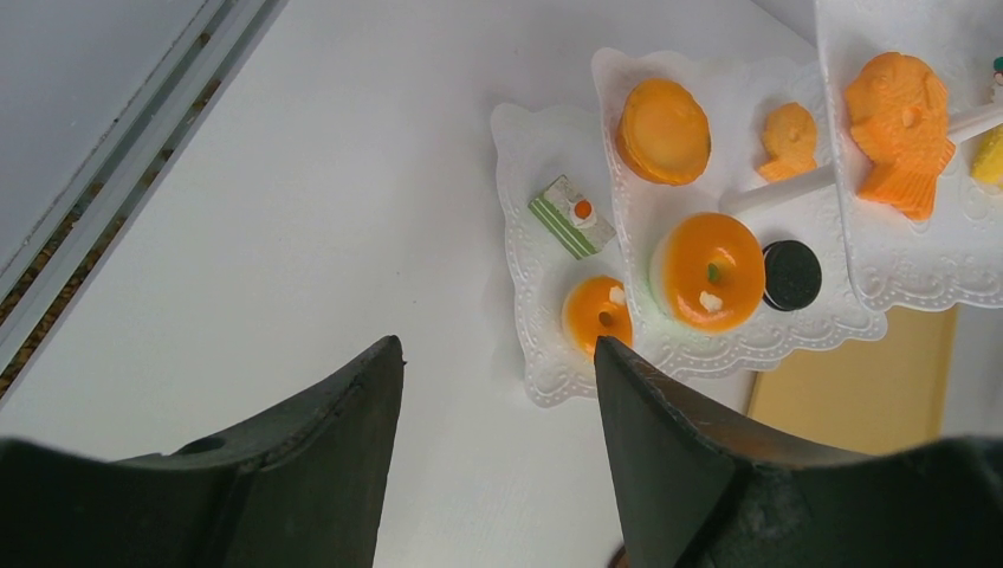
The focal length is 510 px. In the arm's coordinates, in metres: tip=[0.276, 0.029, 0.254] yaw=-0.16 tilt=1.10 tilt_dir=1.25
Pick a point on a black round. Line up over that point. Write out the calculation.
Black round: at (788, 257)
Where the gripper would land: (406, 372)
Gap right in the image: about 0.224 m
Gap up in the image: about 0.067 m
Image right, in the arm's axes = (cos(yaw), sin(yaw)) = (cos(-0.16), sin(-0.16)) = (0.987, -0.159)
Image up, in the arm's axes = (-sin(yaw), cos(yaw)) = (0.159, 0.987)
Move = gap right * image right + gap up * image up = 0.224 * (0.987, -0.159) + 0.067 * (0.159, 0.987) = (0.232, 0.031) m
Goal = tip + move = (0.276, 0.029) + (0.232, 0.031) = (0.508, 0.060) m
Distance to move = sqrt(0.232^2 + 0.031^2) = 0.234 m
Already lined up (within 0.02 m)? 0.234 >= 0.02, so no
